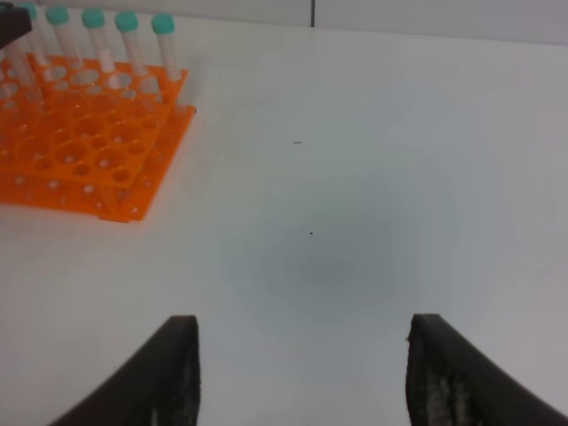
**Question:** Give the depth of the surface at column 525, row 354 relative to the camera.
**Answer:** about 423 mm

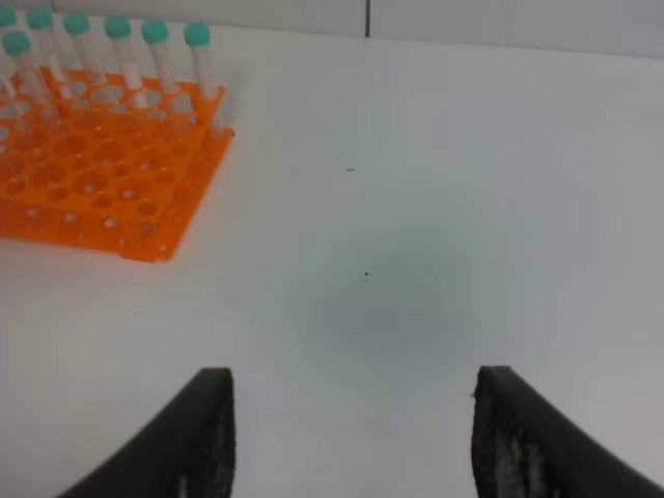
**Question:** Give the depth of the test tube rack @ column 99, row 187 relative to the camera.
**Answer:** about 492 mm

